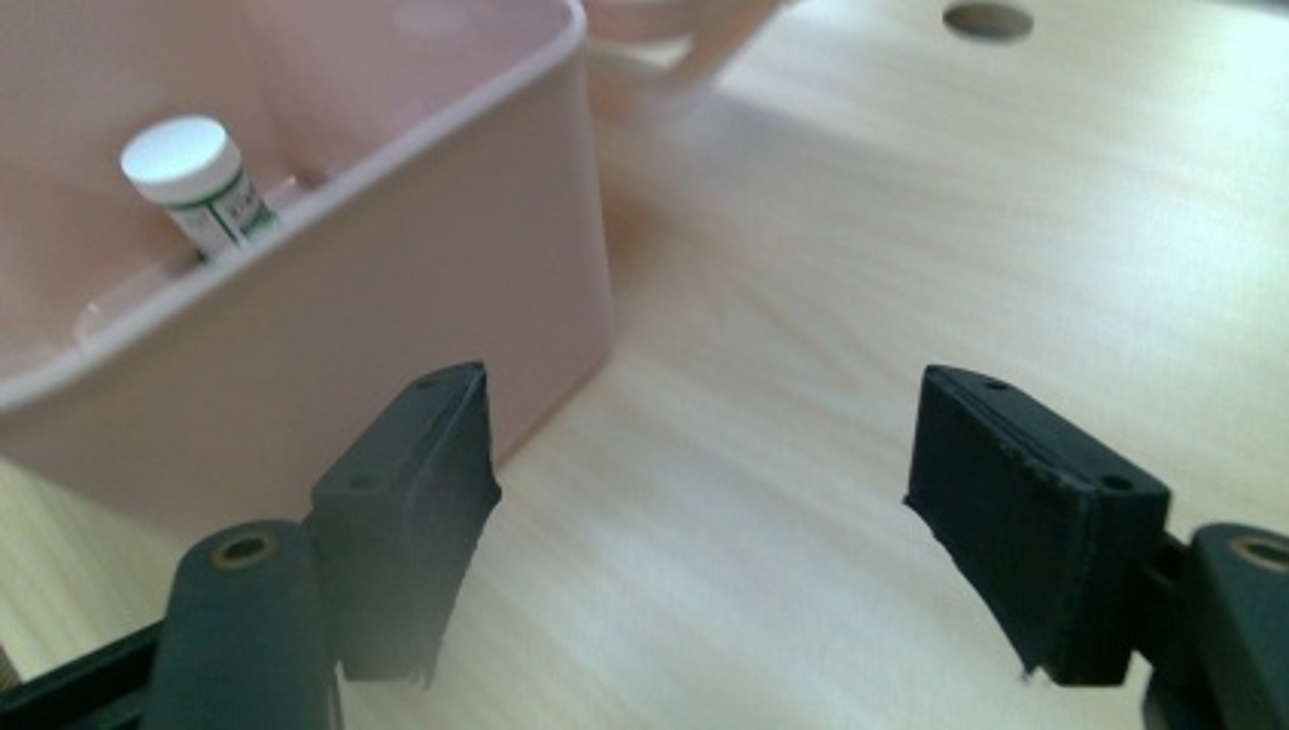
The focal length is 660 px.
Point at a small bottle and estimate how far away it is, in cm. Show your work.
Pixel: (180, 159)
Opposite edges: (166, 208), (239, 153)
Size in the image = sqrt((239 - 166)**2 + (208 - 153)**2) = 91 px
Real size ~ 3.5 cm
Distance = focal length * real size / size in the image = 660 * 3.5 / 91 = 25.4 cm
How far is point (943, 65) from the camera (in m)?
0.349
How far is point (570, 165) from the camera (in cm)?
17.5
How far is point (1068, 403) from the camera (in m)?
0.229
